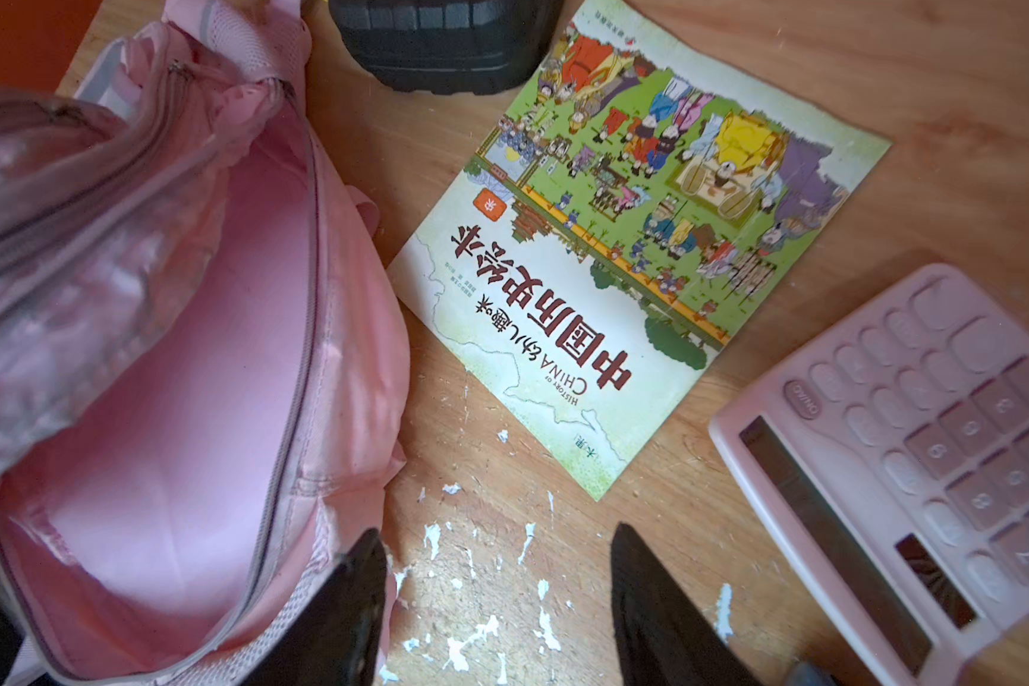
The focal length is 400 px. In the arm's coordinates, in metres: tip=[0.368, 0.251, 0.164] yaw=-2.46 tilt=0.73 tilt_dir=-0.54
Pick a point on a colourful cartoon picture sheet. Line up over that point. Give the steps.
Colourful cartoon picture sheet: pixel (652, 184)
Where the gripper would land: (567, 465)
Error right in the image ≈ 0.057 m
Error up in the image ≈ 0.153 m
Image right, in the arm's axes = (cos(yaw), sin(yaw)) = (cos(-2.46), sin(-2.46)) = (-0.777, -0.630)
Image up, in the arm's axes = (-sin(yaw), cos(yaw)) = (0.630, -0.777)
Move = error right × image right + error up × image up = 0.057 × (-0.777, -0.630) + 0.153 × (0.630, -0.777) = (0.052, -0.155) m
Target = tip + move = (0.368, 0.251) + (0.052, -0.155) = (0.420, 0.096) m
Length of the move = √(0.052² + (-0.155)²) = 0.163 m
Lined up already (within 0.02 m)? 0.163 ≥ 0.02, so no
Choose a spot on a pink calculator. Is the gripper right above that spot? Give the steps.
Pink calculator: pixel (902, 446)
Where the gripper would land: (567, 465)
Error right in the image ≈ 0.148 m
Error up in the image ≈ 0.014 m
Image right, in the arm's axes = (cos(yaw), sin(yaw)) = (cos(-2.46), sin(-2.46)) = (-0.777, -0.630)
Image up, in the arm's axes = (-sin(yaw), cos(yaw)) = (0.630, -0.777)
Move = error right × image right + error up × image up = 0.148 × (-0.777, -0.630) + 0.014 × (0.630, -0.777) = (-0.106, -0.104) m
Target = tip + move = (0.368, 0.251) + (-0.106, -0.104) = (0.262, 0.147) m
Length of the move = √((-0.106)² + (-0.104)²) = 0.148 m
Lined up (within 0.02 m)? 0.148 ≥ 0.02, so no
